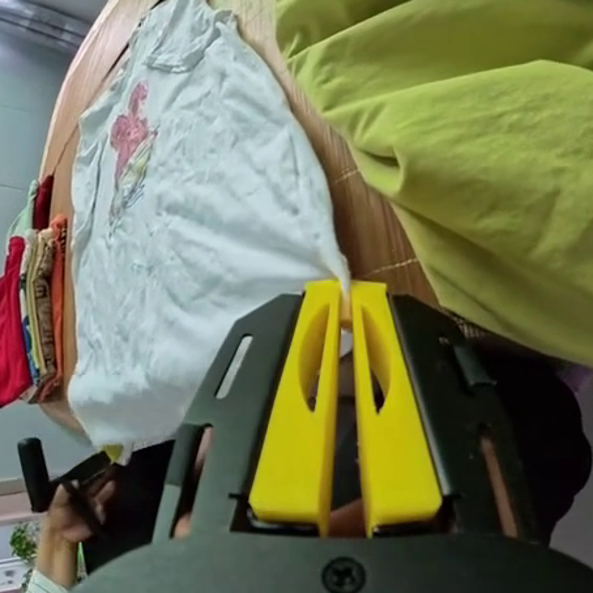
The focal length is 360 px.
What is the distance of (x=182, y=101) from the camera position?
41.2 cm

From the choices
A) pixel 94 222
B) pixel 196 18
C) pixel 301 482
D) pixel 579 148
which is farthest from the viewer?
pixel 94 222

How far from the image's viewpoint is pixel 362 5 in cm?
15.5

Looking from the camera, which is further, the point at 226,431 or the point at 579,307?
the point at 579,307

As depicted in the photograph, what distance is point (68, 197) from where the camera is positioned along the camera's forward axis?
84.5cm

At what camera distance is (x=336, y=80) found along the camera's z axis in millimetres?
170

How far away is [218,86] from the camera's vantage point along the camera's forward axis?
1.138 ft

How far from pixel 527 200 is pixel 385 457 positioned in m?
0.09

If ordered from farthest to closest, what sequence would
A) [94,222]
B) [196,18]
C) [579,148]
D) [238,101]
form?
[94,222]
[196,18]
[238,101]
[579,148]

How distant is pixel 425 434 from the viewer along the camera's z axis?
0.07 meters

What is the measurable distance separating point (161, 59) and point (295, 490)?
62.7cm

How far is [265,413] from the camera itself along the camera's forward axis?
0.08m

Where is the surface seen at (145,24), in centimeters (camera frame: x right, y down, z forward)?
(-31.4, -52.2, 56.7)

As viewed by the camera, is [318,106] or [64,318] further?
[64,318]

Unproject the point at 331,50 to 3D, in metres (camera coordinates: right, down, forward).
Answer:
(0.014, -0.132, 0.169)

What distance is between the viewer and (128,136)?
1.735 feet

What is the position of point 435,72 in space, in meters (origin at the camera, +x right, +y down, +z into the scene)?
(0.061, -0.104, 0.140)

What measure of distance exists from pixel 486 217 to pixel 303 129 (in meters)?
0.17

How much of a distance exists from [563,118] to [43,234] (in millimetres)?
997

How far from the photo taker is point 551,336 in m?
0.12

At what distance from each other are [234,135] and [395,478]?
12.42 inches

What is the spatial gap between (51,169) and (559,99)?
4.901 feet
